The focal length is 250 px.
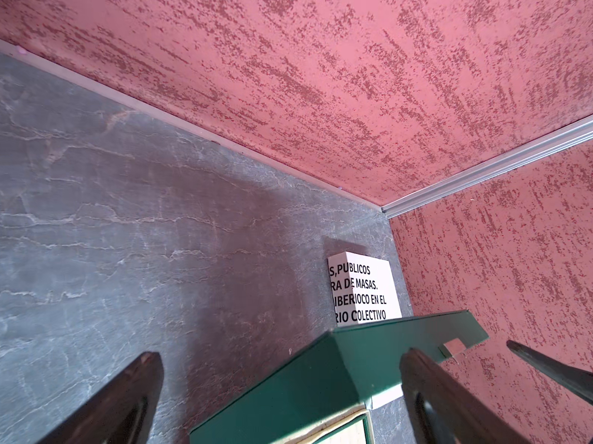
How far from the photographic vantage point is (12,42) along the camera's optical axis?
0.236 metres

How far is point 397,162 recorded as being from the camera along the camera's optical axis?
22.90 inches

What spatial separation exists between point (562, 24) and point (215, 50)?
16.73 inches

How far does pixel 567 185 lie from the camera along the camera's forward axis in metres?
0.565

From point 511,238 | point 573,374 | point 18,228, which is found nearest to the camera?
point 573,374

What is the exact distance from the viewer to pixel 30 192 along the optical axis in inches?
7.76

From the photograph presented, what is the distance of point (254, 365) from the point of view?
0.298m

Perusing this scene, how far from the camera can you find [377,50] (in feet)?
1.036

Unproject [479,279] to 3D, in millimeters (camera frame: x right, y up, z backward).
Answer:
(442, -132, -640)

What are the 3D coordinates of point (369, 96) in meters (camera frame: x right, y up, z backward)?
(0.109, 0.178, -0.384)

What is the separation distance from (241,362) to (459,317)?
229 millimetres

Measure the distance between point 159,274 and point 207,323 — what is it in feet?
0.239

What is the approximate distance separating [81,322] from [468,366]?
771 millimetres

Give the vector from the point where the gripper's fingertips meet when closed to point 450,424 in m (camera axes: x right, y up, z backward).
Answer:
(0.048, -0.002, 0.024)

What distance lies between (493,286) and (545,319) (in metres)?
0.098

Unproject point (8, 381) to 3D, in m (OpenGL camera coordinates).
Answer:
(-0.199, -0.103, -0.159)

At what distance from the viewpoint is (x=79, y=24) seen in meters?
0.233

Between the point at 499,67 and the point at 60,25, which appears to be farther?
the point at 499,67

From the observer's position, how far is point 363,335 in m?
0.130

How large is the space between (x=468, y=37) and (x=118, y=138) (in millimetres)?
434

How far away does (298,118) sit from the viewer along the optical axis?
0.402 metres

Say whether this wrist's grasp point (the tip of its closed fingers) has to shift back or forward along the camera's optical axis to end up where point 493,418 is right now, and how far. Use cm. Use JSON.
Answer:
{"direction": "back", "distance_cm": 3.0}

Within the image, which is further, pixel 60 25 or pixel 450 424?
pixel 60 25

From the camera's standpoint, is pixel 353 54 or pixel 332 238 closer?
pixel 353 54

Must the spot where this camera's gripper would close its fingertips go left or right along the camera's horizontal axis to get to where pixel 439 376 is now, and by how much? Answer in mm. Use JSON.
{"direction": "right", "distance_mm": 50}

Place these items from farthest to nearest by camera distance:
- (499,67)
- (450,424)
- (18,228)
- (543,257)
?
(543,257) → (499,67) → (18,228) → (450,424)

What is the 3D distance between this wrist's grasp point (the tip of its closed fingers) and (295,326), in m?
0.283
